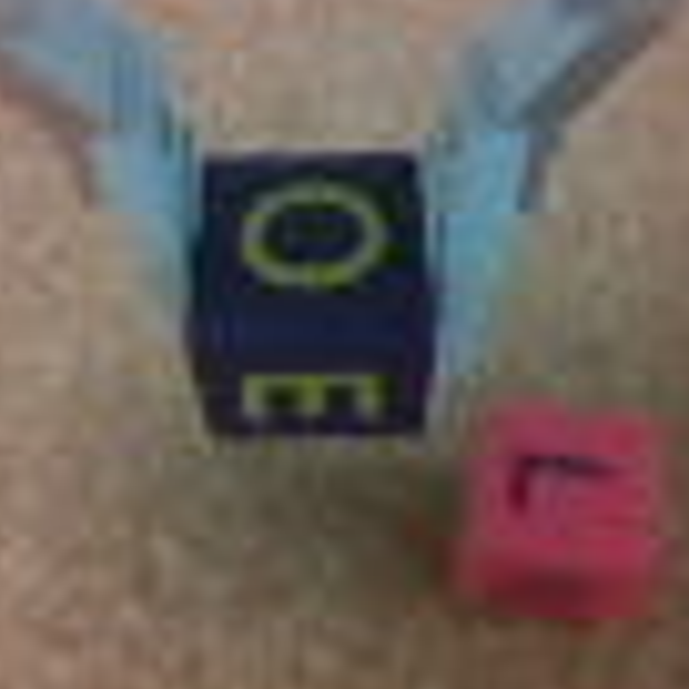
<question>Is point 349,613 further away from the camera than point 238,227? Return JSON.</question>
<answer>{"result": true}</answer>
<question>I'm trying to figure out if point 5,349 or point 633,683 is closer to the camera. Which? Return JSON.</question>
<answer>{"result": "point 633,683"}</answer>
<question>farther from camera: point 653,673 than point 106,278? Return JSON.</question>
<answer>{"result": false}</answer>
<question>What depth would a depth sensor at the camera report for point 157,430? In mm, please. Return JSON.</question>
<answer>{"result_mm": 261}</answer>
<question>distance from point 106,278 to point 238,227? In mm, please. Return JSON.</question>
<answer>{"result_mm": 123}</answer>
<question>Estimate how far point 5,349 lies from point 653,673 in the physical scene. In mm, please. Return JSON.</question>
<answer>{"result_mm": 172}</answer>
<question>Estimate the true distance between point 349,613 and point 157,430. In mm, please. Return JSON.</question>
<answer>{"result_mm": 65}</answer>
